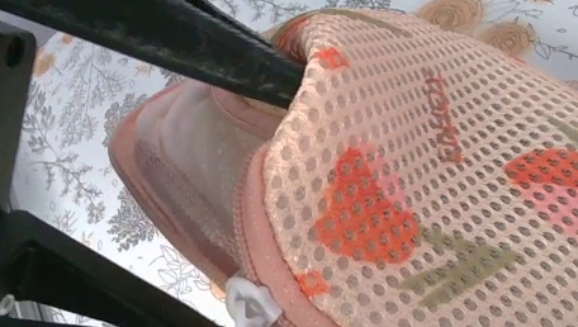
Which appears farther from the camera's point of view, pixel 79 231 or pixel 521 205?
pixel 79 231

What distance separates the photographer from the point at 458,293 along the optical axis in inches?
3.66

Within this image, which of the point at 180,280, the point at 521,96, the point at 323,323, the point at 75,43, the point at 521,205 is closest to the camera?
the point at 323,323

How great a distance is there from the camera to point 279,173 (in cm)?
8.5

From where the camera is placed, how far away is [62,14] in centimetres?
7.8

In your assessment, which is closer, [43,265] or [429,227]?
[429,227]

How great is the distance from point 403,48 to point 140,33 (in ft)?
0.183

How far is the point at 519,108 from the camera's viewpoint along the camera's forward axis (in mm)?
124

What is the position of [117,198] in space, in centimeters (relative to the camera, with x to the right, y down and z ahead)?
(-12.6, 2.6, 38.9)

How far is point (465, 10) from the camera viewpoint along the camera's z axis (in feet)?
1.120

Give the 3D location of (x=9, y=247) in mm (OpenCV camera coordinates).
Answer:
(-69, 21, 128)

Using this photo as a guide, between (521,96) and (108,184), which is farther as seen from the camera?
(108,184)

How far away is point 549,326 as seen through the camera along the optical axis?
0.308 ft

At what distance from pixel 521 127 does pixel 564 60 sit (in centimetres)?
20.1

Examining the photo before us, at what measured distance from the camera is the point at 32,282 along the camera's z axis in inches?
5.37

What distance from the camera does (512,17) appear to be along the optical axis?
1.062 ft

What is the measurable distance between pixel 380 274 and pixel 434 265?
0.011 metres

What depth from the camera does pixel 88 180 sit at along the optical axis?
1.361 feet

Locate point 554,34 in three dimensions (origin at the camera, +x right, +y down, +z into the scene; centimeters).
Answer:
(13.9, -6.7, 30.6)

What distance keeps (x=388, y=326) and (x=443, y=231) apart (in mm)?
21

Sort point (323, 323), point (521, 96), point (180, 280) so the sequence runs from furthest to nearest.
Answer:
point (180, 280), point (521, 96), point (323, 323)

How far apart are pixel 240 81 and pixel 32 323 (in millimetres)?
64

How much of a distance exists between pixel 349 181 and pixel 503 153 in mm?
40
